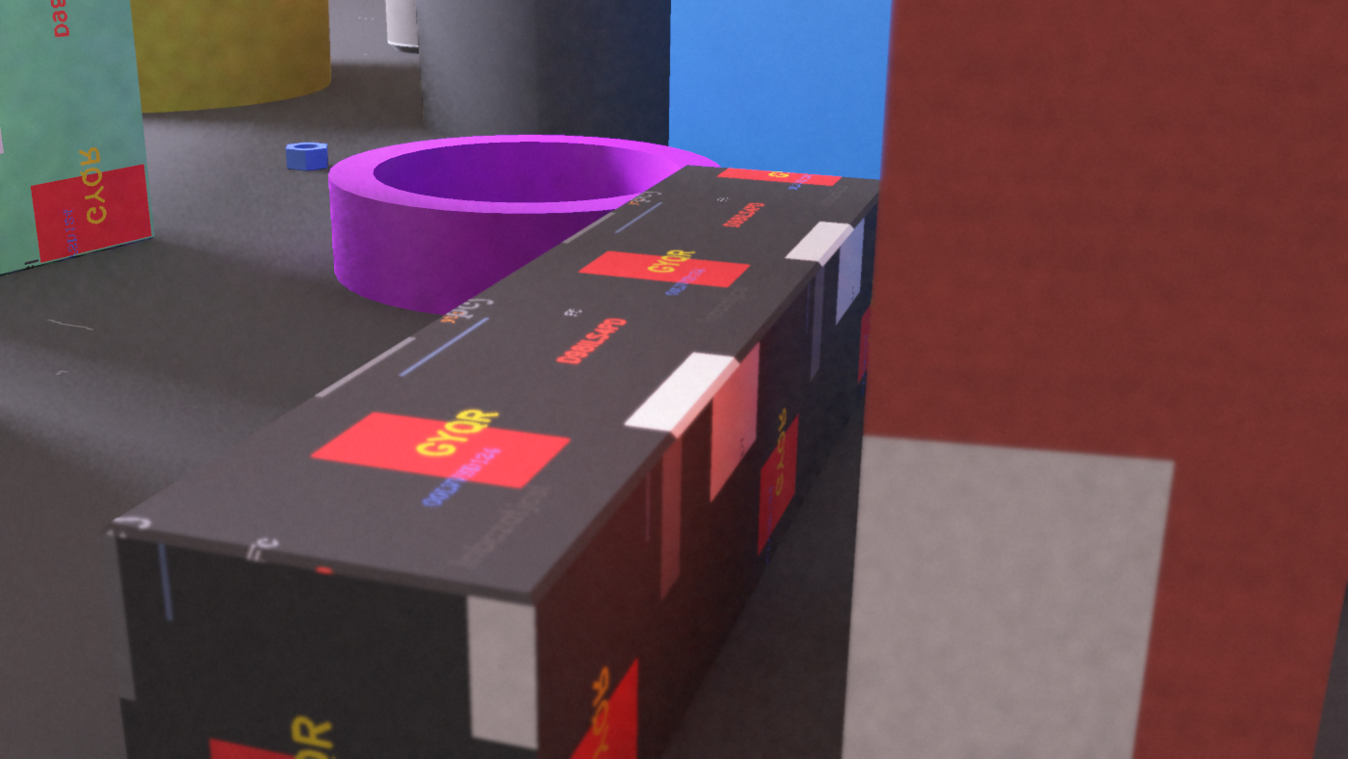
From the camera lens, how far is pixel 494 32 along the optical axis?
1.631 ft

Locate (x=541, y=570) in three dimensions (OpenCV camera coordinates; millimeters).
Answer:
(-11, 16, 123)

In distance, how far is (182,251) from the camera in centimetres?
37.1

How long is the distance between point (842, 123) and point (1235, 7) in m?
0.273

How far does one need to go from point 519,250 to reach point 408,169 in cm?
7.6

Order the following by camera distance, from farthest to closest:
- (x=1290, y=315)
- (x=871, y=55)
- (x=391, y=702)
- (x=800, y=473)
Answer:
1. (x=871, y=55)
2. (x=800, y=473)
3. (x=391, y=702)
4. (x=1290, y=315)

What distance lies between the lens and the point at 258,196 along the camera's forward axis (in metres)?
0.434

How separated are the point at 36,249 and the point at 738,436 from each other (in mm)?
241

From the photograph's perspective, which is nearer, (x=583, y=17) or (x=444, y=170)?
(x=444, y=170)

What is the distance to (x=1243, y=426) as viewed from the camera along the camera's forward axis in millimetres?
98

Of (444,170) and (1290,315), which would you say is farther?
(444,170)

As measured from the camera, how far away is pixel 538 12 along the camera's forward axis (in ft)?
1.596

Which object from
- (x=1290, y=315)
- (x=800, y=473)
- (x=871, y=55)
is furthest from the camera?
(x=871, y=55)

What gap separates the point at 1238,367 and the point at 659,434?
0.225ft

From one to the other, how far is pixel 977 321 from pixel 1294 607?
0.100 feet

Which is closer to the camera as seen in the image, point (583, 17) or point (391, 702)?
point (391, 702)

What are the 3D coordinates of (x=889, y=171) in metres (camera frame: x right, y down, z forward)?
(0.014, -0.014, 0.097)

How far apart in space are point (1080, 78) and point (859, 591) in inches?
1.58

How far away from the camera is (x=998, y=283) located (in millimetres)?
98

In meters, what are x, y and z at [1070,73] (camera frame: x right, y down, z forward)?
(0.025, -0.020, 0.093)

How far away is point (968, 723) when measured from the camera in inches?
4.30

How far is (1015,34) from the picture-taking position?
9.2cm

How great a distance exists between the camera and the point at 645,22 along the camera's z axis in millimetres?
483
